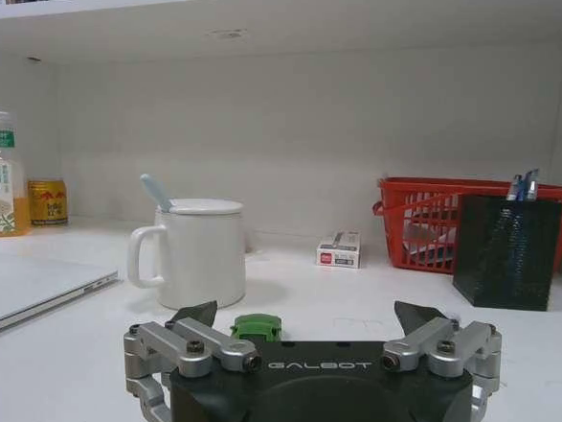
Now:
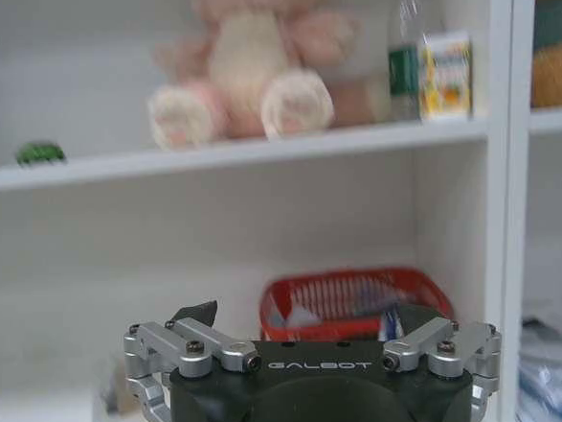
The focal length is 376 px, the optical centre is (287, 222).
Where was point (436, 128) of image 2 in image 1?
out of view
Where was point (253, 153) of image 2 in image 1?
out of view
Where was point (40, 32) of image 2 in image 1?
out of view
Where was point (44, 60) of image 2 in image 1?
out of view
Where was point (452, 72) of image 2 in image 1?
out of view
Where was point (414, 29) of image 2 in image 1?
out of view
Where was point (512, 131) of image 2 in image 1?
out of view
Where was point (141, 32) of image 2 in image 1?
out of view
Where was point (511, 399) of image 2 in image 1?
out of view
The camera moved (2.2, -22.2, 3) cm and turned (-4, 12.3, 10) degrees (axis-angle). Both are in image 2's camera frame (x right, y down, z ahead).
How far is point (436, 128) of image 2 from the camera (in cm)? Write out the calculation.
Match in image 1: out of view, so can't triangulate
Depth ~ 35.1 cm
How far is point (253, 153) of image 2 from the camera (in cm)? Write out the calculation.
Match in image 1: out of view, so can't triangulate
Depth ~ 35.8 cm
